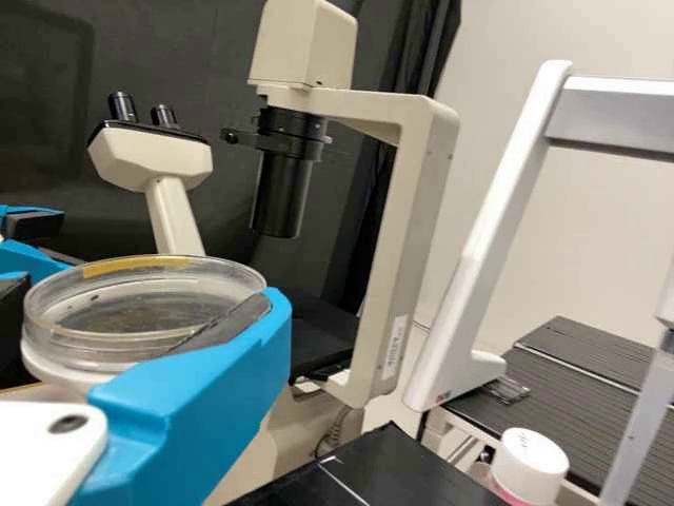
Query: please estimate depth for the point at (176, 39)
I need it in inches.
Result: approximately 33.2 in
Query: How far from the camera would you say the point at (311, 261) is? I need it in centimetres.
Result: approximately 114.5 cm
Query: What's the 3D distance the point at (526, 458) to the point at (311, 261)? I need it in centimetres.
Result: approximately 88.9 cm
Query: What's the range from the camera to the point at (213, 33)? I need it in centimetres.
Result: approximately 88.8 cm
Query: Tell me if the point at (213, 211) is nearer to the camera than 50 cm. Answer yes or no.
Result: no
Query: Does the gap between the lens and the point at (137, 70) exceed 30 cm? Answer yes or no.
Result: yes
